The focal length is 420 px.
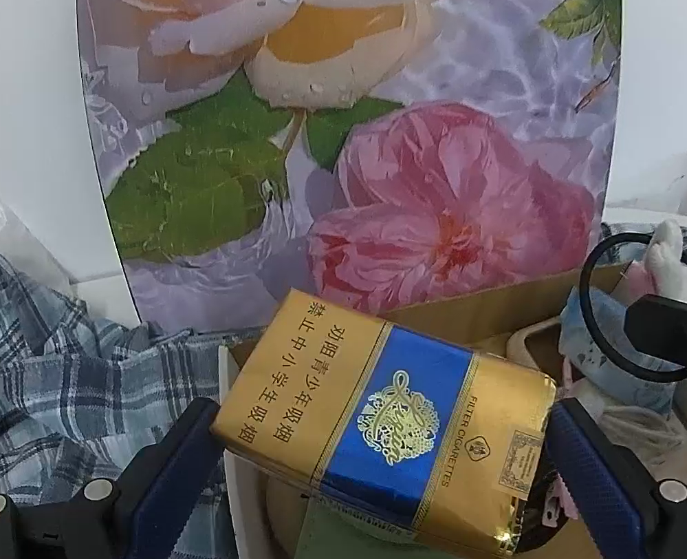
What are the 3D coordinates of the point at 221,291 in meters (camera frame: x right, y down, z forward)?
(-0.069, 0.007, 0.233)

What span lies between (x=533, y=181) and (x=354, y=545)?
0.677 ft

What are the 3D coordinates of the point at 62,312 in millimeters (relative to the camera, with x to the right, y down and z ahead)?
(-183, 21, 231)

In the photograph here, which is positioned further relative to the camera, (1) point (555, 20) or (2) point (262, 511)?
(1) point (555, 20)

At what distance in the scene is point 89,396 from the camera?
0.175 meters

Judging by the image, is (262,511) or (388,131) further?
(388,131)

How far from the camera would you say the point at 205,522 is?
0.163 m

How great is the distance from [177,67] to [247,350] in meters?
0.138

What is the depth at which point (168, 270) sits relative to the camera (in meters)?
0.223

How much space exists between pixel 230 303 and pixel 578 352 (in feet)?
0.625

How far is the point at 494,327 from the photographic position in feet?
0.717

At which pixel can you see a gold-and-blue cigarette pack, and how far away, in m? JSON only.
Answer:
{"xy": [386, 425], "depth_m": 0.104}

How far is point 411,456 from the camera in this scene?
98 mm

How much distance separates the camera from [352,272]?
23.7cm

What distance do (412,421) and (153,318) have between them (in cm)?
18.7

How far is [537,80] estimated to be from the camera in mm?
191

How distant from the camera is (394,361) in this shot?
115mm
